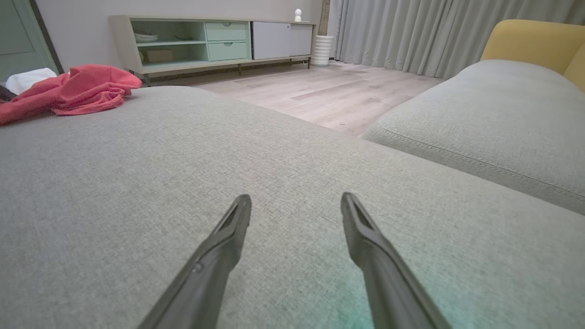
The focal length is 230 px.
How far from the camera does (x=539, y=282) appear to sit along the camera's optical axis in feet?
0.357

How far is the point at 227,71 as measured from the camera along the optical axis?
246.0 cm

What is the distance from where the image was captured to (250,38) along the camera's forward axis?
2081 millimetres

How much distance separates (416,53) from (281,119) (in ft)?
11.594

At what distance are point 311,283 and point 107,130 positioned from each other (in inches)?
10.71

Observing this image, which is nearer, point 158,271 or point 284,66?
point 158,271

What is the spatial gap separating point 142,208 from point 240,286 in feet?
0.288

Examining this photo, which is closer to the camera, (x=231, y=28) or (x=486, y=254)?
(x=486, y=254)

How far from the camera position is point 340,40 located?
351.7 cm

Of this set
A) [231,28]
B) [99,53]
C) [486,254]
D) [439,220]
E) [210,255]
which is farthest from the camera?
[231,28]

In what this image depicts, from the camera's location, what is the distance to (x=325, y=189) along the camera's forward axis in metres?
0.164

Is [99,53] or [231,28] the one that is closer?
[99,53]

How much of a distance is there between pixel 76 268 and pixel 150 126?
18.8 centimetres

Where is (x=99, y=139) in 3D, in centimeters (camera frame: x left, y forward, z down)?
(19.6, 22.3, -4.4)

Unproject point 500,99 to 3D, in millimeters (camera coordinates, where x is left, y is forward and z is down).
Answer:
(-473, 495, -189)

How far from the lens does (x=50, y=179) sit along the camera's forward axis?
0.547ft

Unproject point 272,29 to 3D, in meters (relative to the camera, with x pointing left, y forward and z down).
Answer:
(0.200, 2.205, -1.519)

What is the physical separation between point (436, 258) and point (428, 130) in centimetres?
34.2

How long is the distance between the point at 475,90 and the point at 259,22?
208.9 centimetres

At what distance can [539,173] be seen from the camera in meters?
0.296

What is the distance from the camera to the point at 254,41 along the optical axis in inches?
83.17

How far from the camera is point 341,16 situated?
11.080 ft

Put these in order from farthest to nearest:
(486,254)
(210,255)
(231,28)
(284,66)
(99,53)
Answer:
(284,66) > (231,28) > (99,53) > (486,254) > (210,255)
